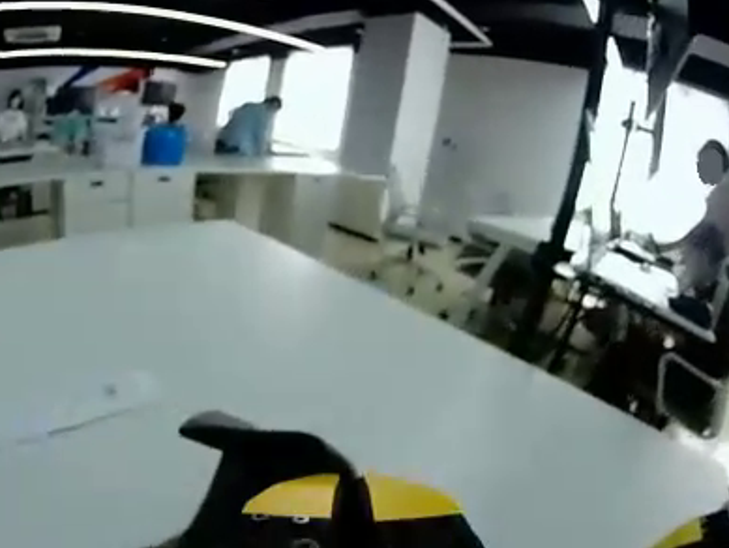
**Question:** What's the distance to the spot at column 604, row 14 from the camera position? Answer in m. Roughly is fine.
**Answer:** 0.56 meters

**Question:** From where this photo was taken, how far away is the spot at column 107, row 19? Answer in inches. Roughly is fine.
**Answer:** 140 inches

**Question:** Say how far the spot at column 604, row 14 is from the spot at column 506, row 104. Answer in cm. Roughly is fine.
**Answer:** 376 centimeters

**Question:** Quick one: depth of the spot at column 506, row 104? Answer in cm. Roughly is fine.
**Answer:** 389 centimeters

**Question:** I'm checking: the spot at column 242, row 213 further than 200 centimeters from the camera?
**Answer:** yes

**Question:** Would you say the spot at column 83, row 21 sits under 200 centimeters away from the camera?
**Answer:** no

